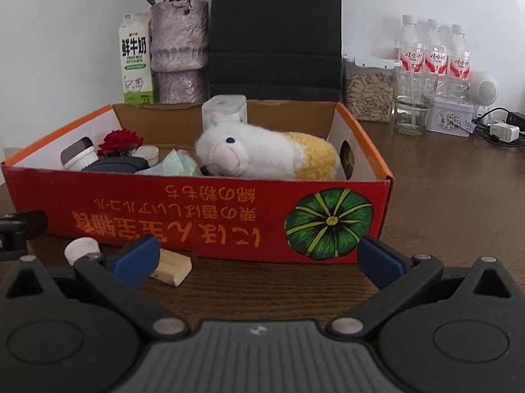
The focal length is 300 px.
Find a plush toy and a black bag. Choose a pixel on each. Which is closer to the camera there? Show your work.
Plush toy: pixel (230, 147), depth ≈ 22.5 cm
Black bag: pixel (275, 9), depth ≈ 52.1 cm
Depths: 22.5 < 52.1
Closer: plush toy
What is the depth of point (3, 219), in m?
0.13
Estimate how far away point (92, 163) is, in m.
0.29
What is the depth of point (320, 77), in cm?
54.7
